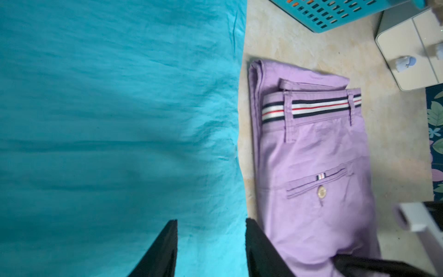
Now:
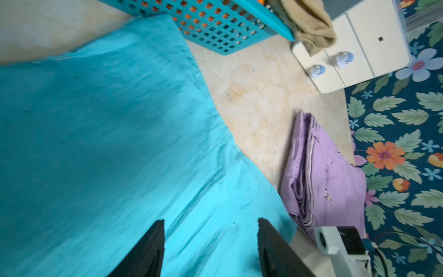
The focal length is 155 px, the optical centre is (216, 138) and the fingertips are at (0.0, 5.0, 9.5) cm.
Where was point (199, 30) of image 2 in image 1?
[310, 1]
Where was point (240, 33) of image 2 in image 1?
[355, 3]
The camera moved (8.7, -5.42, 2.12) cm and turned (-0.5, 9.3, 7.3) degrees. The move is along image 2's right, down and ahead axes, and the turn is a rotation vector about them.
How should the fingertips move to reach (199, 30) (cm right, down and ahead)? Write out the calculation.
Match in image 1: (310, 1)
Lens distortion: small
Without the rotation = (310, 1) rotated by (0.5, -9.3, -7.3) degrees = (263, 0)
Parallax in x = 263 - 199 = 64 px
Pixels from centre = 263 - 216 = 47 px
Depth = (focal length * move right - pixels from centre * move ahead) / parallax = (155 * 8.7 - 47 * 2.12) / 64 = (1348.5 - 99.64) / 64 = 1248.86 / 64 = 19.5 cm
Right of the camera ≈ -2.1 cm
Down from the camera ≈ -12.8 cm
From the fingertips = (right, down, depth) - fingertips = (-2.1, -12.8, 19.5) - (0.0, 5.0, 9.5) = (-2.1, -17.8, 10.0) cm
Between the fingers? no
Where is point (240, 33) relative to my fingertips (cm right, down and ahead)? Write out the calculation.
Match in image 1: (355, 3)
Lens distortion: small
Without the rotation = (355, 3) rotated by (0.5, -9.3, -7.3) degrees = (300, 2)
Parallax in x = 300 - 240 = 60 px
Pixels from centre = 300 - 216 = 84 px
Depth = (focal length * move right - pixels from centre * move ahead) / parallax = (155 * 8.7 - 84 * 2.12) / 60 = (1348.5 - 178.08) / 60 = 1170.42 / 60 = 19.5 cm
Right of the camera ≈ 3.1 cm
Down from the camera ≈ -12.5 cm
From the fingertips = (right, down, depth) - fingertips = (3.1, -12.5, 19.5) - (0.0, 5.0, 9.5) = (3.1, -17.5, 10.0) cm
Between the fingers? no
